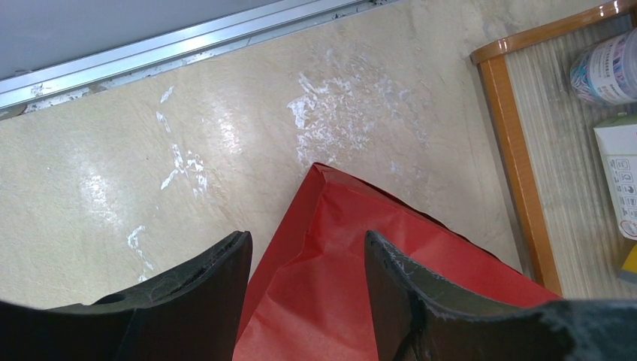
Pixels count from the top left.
Looking at this photo, what's the depth of point (318,92)?
Answer:
10.4 inches
Looking at this photo, what's the depth of point (491,181)?
Answer:
11.8 inches
Looking at this photo, what's the depth of point (125,209)?
Answer:
9.5 inches
Looking at this photo, what's the depth of point (239,160)?
Answer:
10.0 inches
Looking at this photo, what's the depth of point (614,240)?
Answer:
12.9 inches
Looking at this photo, what's the depth of point (426,179)?
Answer:
11.3 inches
What's the depth to point (18,201)?
Answer:
8.9 inches
Distance from point (18,201) to point (426,179)?
Answer:
12.4 inches
